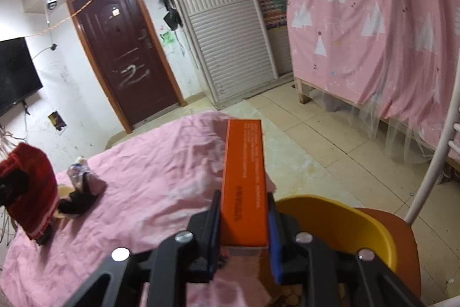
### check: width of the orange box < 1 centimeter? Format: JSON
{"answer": false}

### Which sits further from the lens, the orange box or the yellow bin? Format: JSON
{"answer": "yellow bin"}

